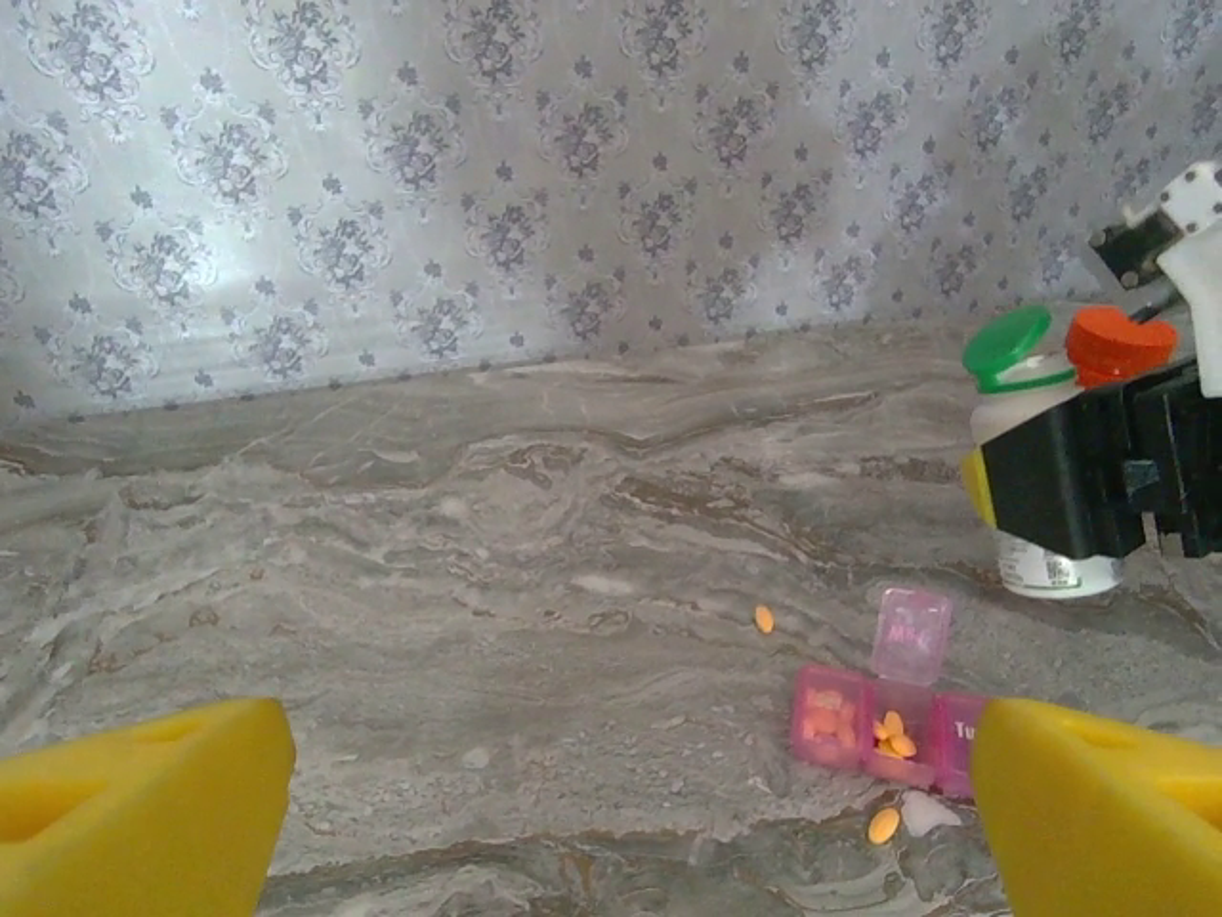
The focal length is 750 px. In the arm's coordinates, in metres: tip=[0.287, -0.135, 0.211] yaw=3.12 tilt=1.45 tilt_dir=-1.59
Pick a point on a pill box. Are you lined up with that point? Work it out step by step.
Pill box: at (884, 723)
Where the gripper would land if it went straight down: below the picture
Gap right in the picture ≈ 0.111 m
Gap up in the picture ≈ 0.149 m
Picture right, in the arm's axes = (cos(yaw), sin(yaw)) = (cos(3.12), sin(3.12)) = (-1.000, 0.022)
Picture up, in the arm's axes = (-sin(yaw), cos(yaw)) = (-0.022, -1.000)
Move = gap right · picture right + gap up · picture up = 0.111 · (-1.000, 0.022) + 0.149 · (-0.022, -1.000) = (-0.114, -0.147) m
New position = tip + move = (0.287, -0.135) + (-0.114, -0.147) = (0.173, -0.282) m
Length of the move = √((-0.114)² + (-0.147)²) = 0.186 m
Lined up (within 0.02 m)? 0.186 ≥ 0.02, so no
